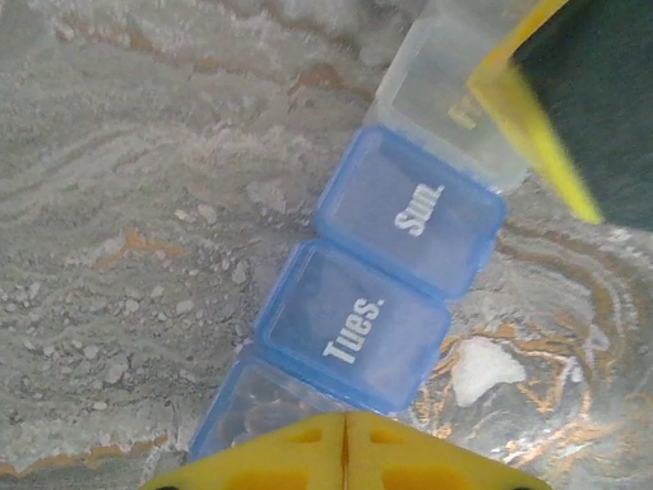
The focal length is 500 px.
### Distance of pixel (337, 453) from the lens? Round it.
About 0.07 m

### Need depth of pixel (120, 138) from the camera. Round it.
About 0.12 m

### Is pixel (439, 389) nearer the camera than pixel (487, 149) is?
No

